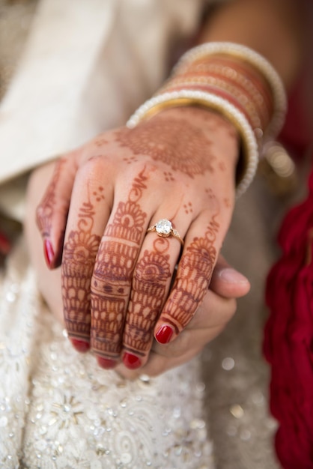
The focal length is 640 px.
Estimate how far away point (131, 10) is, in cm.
44.5
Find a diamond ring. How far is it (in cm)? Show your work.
Location: (165, 230)
Endpoints: (153, 225), (183, 240)
Size in pixels = √((183 − 153)² + (240 − 225)²) = 34 px
True size ≈ 1.5 cm
Distance = focal length × true size ÷ size in pixels = 640 × 1.5 ÷ 34 = 28.2 cm
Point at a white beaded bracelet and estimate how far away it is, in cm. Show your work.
Location: (212, 105)
Endpoints: (155, 96), (257, 151)
Size in pixels = √((257 − 155)² + (151 − 96)²) = 116 px
True size ≈ 6.8 cm
Distance = focal length × true size ÷ size in pixels = 640 × 6.8 ÷ 116 = 37.5 cm
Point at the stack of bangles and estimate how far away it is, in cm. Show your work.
Location: (226, 96)
Endpoints: (175, 66), (280, 127)
Size in pixels = √((280 − 175)² + (127 − 66)²) = 121 px
True size ≈ 7.4 cm
Distance = focal length × true size ÷ size in pixels = 640 × 7.4 ÷ 121 = 39.1 cm
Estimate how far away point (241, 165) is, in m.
0.382
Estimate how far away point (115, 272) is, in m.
0.281
